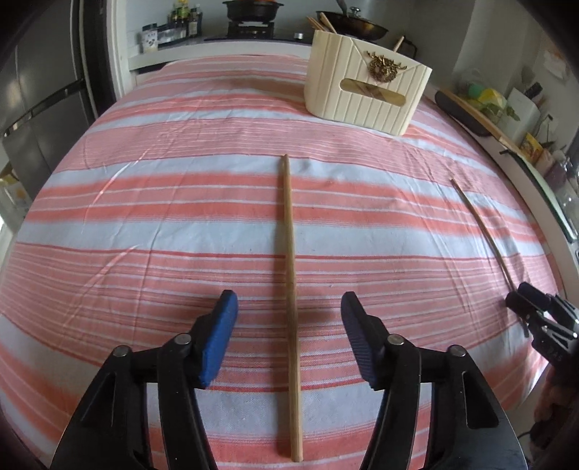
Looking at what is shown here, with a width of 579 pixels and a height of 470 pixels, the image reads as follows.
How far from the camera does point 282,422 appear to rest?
8.5 centimetres

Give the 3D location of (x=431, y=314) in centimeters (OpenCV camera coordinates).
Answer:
(10.3, 5.4, 13.0)

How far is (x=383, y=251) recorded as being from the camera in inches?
6.13

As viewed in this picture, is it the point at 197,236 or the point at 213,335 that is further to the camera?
the point at 197,236

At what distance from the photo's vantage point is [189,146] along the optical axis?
19.9cm

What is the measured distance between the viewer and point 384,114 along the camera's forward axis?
0.254 meters

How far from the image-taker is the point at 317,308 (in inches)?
4.96

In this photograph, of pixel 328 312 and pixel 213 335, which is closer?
pixel 213 335

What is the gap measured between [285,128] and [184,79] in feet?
0.985

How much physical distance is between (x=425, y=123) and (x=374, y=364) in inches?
18.54

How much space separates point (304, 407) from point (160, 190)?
18.5cm

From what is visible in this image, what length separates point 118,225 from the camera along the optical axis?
0.137 m

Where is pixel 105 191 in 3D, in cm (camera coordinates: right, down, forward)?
(-17.0, -4.5, 15.4)

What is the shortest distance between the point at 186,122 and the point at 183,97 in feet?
0.333

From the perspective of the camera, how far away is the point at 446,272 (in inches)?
6.01

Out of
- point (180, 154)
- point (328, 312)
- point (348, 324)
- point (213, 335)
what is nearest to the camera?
point (213, 335)

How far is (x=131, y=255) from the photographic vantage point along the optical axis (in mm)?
126

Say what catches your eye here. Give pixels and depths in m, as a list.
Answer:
- cream ribbed utensil holder (366, 90): 0.229 m
- red-and-white striped cloth (144, 202): 0.153 m
- light wooden chopstick (289, 274): 0.136 m
